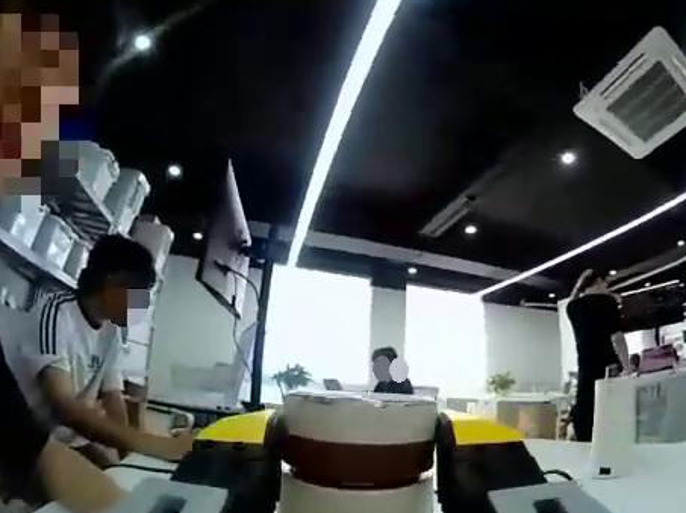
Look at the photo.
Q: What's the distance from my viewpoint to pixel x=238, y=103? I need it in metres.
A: 2.320 m
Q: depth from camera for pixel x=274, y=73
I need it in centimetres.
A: 205.9 cm
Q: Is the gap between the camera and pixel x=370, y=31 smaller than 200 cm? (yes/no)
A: yes
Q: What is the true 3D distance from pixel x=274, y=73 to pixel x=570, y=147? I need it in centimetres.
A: 256.5 cm
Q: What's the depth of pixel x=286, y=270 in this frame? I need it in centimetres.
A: 466.7 cm
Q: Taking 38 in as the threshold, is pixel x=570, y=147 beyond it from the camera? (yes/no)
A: yes
